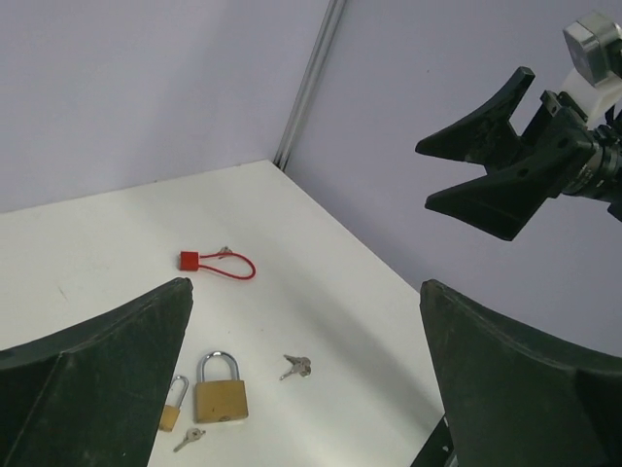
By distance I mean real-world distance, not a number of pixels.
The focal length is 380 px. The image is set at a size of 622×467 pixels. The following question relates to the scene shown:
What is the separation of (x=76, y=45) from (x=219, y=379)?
511 millimetres

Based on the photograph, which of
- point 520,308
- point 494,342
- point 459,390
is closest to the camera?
point 494,342

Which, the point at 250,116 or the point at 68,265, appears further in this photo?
the point at 250,116

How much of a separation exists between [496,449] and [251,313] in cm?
57.1

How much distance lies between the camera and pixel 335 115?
908 millimetres

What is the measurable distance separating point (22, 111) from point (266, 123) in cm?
50.5

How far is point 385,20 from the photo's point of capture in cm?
76.0

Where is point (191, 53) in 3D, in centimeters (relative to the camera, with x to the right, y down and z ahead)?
(-21.2, -32.4, 65.5)

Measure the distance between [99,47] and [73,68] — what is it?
0.049 m

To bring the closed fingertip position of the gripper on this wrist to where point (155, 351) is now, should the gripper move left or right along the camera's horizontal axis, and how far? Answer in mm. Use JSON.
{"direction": "left", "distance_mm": 44}

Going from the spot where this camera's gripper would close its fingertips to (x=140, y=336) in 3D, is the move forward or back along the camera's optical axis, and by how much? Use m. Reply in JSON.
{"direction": "back", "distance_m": 0.044}

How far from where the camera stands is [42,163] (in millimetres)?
599

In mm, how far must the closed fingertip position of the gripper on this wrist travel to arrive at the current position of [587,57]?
287

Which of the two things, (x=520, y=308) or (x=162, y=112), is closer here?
(x=162, y=112)

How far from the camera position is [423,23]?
2.341 feet

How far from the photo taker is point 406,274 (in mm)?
912

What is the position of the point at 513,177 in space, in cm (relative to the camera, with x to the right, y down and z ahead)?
(15.7, -4.8, 29.4)

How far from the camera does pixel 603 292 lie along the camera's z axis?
0.657m

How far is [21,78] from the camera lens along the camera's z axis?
50.2 cm

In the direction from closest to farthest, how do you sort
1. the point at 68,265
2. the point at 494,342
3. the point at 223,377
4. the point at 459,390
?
the point at 494,342
the point at 459,390
the point at 223,377
the point at 68,265

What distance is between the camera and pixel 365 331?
27.47 inches

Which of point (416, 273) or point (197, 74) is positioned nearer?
point (197, 74)

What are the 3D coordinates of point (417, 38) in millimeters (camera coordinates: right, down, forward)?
(204, -391, 730)

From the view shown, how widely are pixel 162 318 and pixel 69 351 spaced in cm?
4.4

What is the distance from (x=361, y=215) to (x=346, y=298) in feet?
0.897

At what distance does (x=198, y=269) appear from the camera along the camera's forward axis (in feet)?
2.173

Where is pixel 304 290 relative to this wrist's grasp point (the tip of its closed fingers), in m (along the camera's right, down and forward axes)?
(-0.012, 0.079, 0.571)
